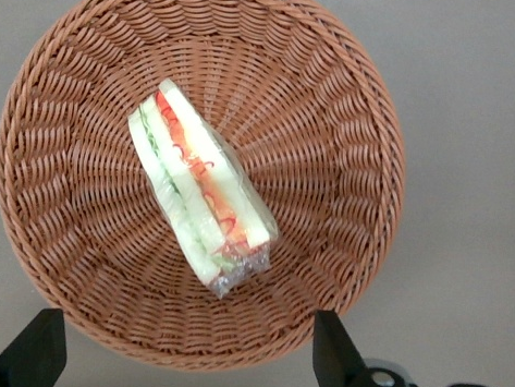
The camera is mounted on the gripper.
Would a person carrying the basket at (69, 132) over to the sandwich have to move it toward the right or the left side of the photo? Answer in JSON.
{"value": "right"}
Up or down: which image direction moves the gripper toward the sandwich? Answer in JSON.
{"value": "up"}
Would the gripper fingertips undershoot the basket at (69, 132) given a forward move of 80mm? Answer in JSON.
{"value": true}
